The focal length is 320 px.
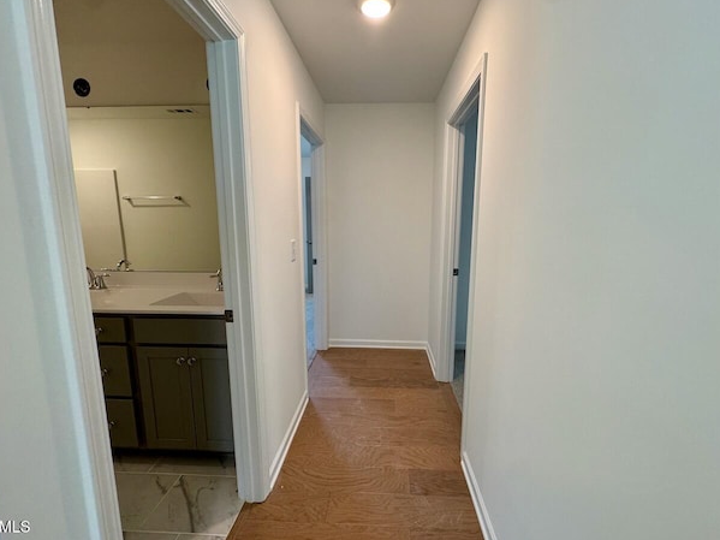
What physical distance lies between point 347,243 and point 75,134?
211cm

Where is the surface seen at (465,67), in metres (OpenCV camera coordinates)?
(0.62, -1.17, 1.82)

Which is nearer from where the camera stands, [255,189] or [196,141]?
[255,189]

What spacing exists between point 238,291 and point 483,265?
112cm

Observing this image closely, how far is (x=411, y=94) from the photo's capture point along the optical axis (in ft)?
8.94

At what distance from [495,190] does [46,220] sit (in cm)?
139

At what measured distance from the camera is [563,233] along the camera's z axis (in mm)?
835

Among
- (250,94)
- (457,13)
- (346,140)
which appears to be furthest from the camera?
(346,140)

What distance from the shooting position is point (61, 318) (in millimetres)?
629

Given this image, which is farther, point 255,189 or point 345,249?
point 345,249

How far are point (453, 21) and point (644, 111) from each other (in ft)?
5.03

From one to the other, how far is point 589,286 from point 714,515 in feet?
1.38

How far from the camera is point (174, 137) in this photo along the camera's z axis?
2.11 metres

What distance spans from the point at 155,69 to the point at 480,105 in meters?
1.91

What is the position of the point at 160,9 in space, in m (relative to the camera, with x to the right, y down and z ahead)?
(-0.93, -1.22, 1.51)

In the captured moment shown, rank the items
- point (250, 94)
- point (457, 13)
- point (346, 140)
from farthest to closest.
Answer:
1. point (346, 140)
2. point (457, 13)
3. point (250, 94)

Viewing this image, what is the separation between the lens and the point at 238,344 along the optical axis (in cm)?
144

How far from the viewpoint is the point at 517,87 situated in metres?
1.11

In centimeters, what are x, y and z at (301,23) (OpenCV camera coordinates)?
(-32, -135, 174)

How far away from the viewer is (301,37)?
1890 millimetres

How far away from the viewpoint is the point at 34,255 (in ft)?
1.91

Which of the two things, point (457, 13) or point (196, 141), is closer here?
point (457, 13)

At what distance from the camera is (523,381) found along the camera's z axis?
106 cm
